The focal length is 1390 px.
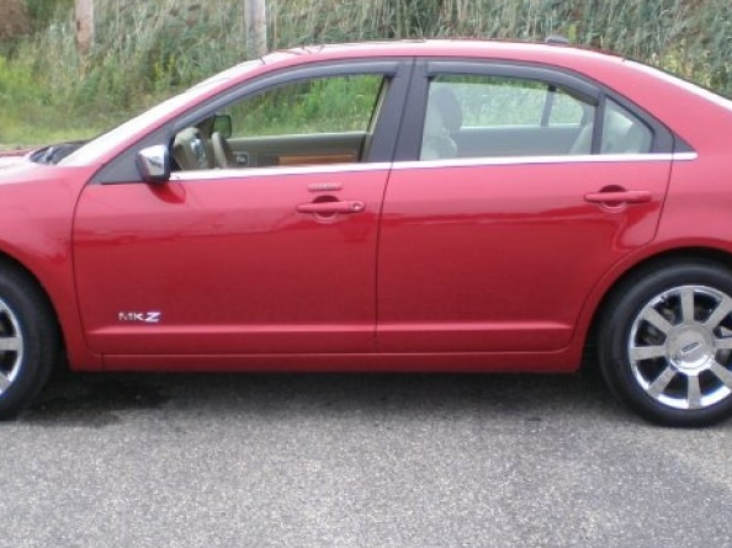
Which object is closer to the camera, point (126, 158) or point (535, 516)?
point (535, 516)

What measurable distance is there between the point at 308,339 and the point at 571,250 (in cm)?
112

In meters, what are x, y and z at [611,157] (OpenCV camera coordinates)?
(1.00, -0.48, 5.69)

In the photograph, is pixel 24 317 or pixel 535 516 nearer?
pixel 535 516

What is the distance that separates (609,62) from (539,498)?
2.01m

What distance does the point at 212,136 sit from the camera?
600cm

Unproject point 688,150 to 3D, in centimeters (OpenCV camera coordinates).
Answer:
(131, -50, 567)

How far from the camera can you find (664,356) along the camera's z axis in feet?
18.6

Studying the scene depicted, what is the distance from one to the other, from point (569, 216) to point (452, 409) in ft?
3.36

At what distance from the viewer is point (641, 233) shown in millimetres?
5589

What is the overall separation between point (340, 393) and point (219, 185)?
46.9 inches

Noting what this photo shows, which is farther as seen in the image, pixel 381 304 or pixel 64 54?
pixel 64 54

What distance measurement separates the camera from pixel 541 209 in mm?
5593

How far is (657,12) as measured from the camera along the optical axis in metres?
17.0

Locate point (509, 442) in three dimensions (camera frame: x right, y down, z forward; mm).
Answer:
(572, 673, 5540)

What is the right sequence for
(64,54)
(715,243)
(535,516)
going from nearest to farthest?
(535,516), (715,243), (64,54)

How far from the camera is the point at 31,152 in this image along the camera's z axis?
654 centimetres

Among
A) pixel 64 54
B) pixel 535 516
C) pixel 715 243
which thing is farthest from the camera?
pixel 64 54

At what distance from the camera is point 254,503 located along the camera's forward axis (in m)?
4.86

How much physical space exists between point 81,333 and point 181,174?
77cm

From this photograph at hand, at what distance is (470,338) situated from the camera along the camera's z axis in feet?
18.7

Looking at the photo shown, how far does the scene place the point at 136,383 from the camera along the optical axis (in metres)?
6.44

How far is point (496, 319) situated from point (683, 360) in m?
0.78
